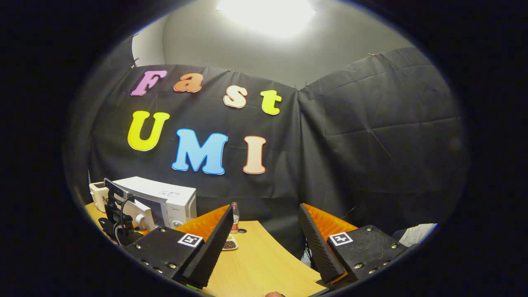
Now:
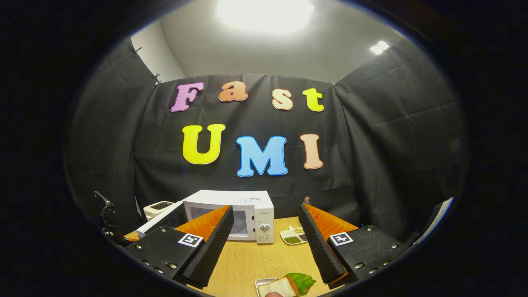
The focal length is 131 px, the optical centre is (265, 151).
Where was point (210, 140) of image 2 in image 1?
[153, 128]
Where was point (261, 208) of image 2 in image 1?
[172, 203]
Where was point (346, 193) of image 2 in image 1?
[288, 204]
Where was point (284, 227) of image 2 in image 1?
hidden
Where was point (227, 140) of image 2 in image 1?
[169, 131]
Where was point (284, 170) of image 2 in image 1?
[221, 171]
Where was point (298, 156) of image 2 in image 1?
[238, 158]
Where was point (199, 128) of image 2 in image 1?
[147, 114]
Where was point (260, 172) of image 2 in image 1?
[195, 168]
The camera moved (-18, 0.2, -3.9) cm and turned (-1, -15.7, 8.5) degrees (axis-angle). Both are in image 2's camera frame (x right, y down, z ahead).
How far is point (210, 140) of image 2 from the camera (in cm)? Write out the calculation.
Same point in image 1: (153, 128)
Lens distortion: too large to triangulate
Depth by eye ~ 85.0 cm
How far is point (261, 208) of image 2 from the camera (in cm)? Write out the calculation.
Same point in image 1: (172, 203)
Lens distortion: too large to triangulate
Depth by eye ~ 47.0 cm
